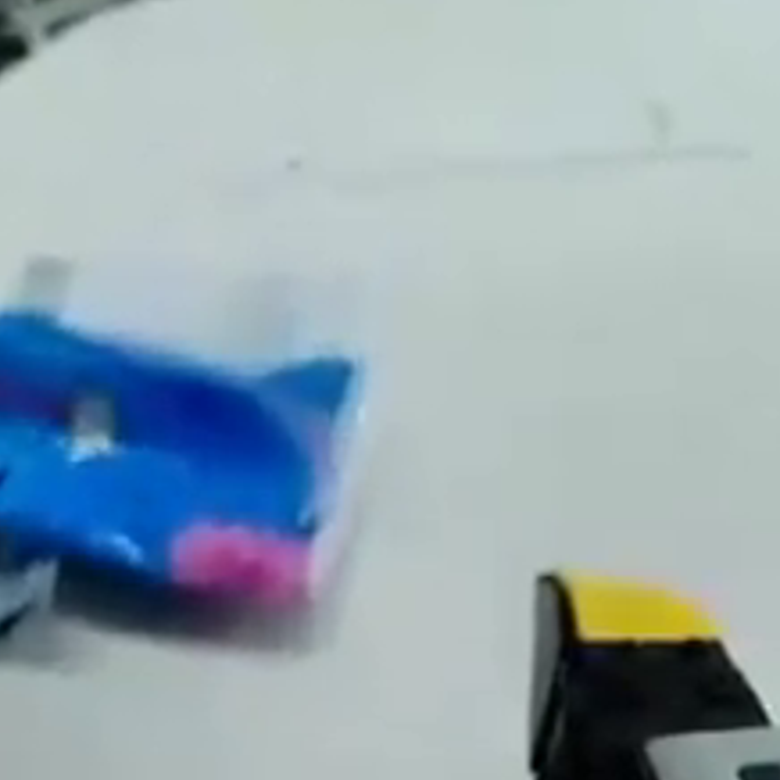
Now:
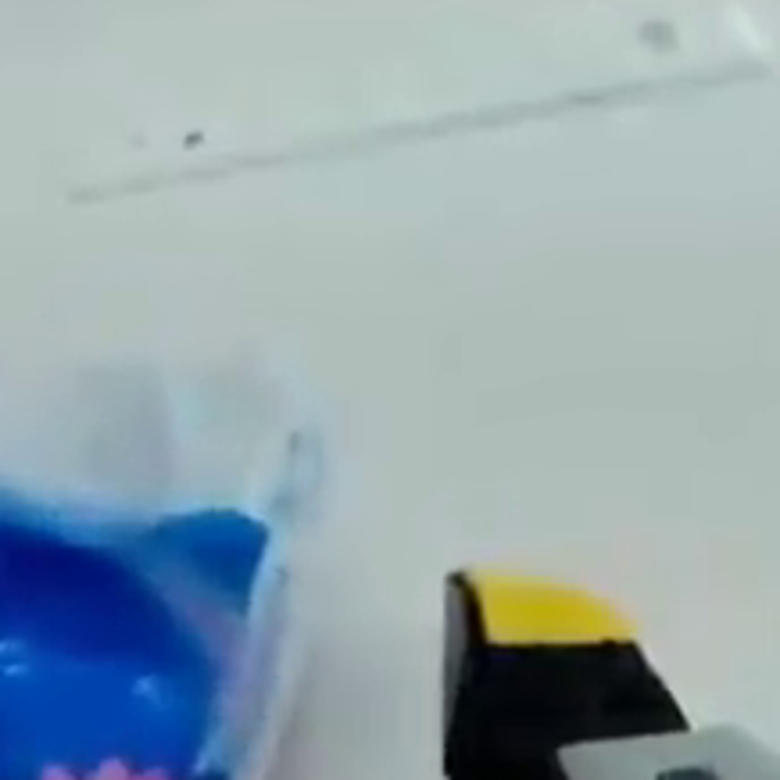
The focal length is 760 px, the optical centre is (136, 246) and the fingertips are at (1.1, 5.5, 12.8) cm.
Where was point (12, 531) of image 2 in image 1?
[169, 374]
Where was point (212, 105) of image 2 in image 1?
[310, 138]
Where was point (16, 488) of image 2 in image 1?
[173, 346]
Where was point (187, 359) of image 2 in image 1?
[300, 275]
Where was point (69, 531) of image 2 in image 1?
[210, 374]
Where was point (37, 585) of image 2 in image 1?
[185, 411]
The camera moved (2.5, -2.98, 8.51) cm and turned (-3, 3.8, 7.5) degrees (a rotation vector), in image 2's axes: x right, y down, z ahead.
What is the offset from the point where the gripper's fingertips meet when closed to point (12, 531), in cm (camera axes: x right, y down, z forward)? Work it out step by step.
In image 1: (169, 374)
Lens distortion: too large to triangulate
Depth: about 13.8 cm
Right of the camera: about -2.4 cm
Down from the camera: about 5.5 cm
Offset = (right, down, depth) - fingertips = (-2.4, 5.5, 13.8) - (1.1, 5.5, 12.8) = (-3.5, 0.0, 1.0) cm
Between the fingers? maybe
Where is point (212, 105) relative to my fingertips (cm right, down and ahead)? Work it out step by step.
In image 1: (310, 138)
Lens distortion: too large to triangulate
Depth: about 35.2 cm
Right of the camera = (x - centre x) * depth / focal length = (212 - 136) * 35.2 / 760 = 3.5 cm
Down from the camera = (y - centre y) * depth / focal length = (105 - 246) * 35.2 / 760 = -6.5 cm
Offset = (right, down, depth) - fingertips = (3.5, -6.5, 35.2) - (1.1, 5.5, 12.8) = (2.4, -12.0, 22.4) cm
Between the fingers? no
